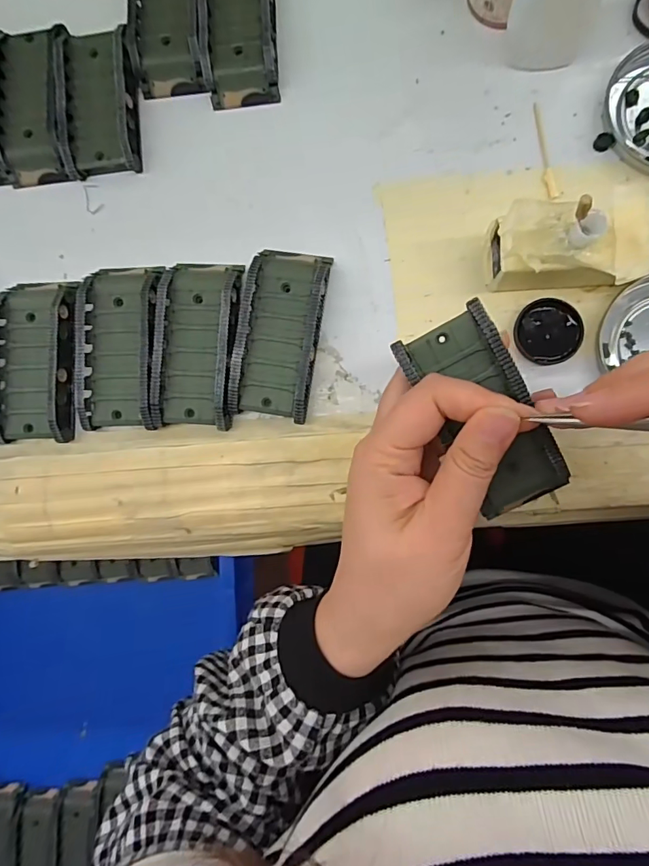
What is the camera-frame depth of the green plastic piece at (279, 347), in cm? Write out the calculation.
Opposite edges: (290, 253), (266, 414)
True span parallel to the image plane ≈ 9.2 cm
Apparent span = √((290 − 266)² + (414 − 253)²) = 163 px
Focal length ≈ 470 px
Distance = focal length × true span ÷ apparent span = 470 × 9.2 ÷ 163 = 26.5 cm
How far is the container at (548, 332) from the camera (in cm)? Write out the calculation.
Opposite edges: (512, 332), (584, 332)
True span parallel to the image plane ≈ 4.0 cm
Apparent span = 584 − 512 = 72 px
Distance = focal length × true span ÷ apparent span = 470 × 4.0 ÷ 72 = 26.1 cm
